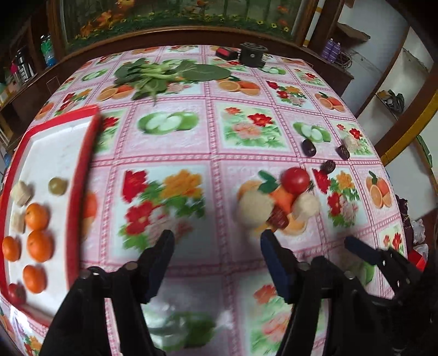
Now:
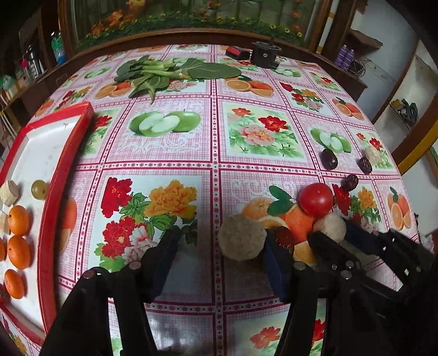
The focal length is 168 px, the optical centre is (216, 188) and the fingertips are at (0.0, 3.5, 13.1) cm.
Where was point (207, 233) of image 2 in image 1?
[212, 208]
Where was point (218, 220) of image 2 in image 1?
[220, 198]
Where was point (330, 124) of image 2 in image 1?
[311, 118]
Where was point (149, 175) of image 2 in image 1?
[161, 166]
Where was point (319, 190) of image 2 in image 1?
[297, 173]
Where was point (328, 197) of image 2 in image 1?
[305, 178]
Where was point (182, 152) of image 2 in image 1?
[187, 146]
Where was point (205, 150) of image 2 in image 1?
[205, 144]
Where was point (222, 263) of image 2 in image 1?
[227, 230]
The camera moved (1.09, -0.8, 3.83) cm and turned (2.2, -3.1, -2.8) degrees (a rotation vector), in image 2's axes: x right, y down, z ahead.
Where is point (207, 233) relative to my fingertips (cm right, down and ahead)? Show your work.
Same point in image 1: (212, 208)
Lens distortion: small
Without the rotation = (212, 208) rotated by (-2.2, 3.1, 2.8) degrees = (220, 215)
Parallax in y = 215 - 233 = -18 px
Pixels from centre = 215 - 188 = 27 px
Depth = (focal length × move down - pixels from centre × move ahead) / parallax = (168 × (-0.8) - 27 × 3.83) / (-18) = (-134.4 - 103.41) / (-18) = -237.81 / (-18) = 13.2 cm
Right of the camera = (x - centre x) × depth / focal length = (207 - 216) × 13.2 / 168 = -0.7 cm
Down from the camera = (y - centre y) × depth / focal length = (233 - 188) × 13.2 / 168 = 3.5 cm
From the fingertips = (right, down, depth) - fingertips = (-0.7, 3.5, 13.2) - (0.0, 3.5, 13.1) = (-0.7, 0.0, 0.1) cm
Between the fingers? yes
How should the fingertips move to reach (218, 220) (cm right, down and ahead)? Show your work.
Same point in image 1: (220, 198)
Lens distortion: small
Without the rotation = (220, 198) rotated by (-2.2, 3.1, 2.8) degrees = (228, 205)
Parallax in y = 205 - 220 = -15 px
Pixels from centre = 205 - 188 = 17 px
Depth = (focal length × move down - pixels from centre × move ahead) / parallax = (168 × (-0.8) - 17 × 3.83) / (-15) = (-134.4 - 65.11) / (-15) = -199.51 / (-15) = 13.3 cm
Right of the camera = (x - centre x) × depth / focal length = (218 - 216) × 13.3 / 168 = 0.2 cm
Down from the camera = (y - centre y) × depth / focal length = (220 - 188) × 13.3 / 168 = 2.5 cm
From the fingertips = (right, down, depth) - fingertips = (0.2, 2.5, 13.3) - (0.0, 3.5, 13.1) = (0.2, -1.0, 0.2) cm
Between the fingers? yes
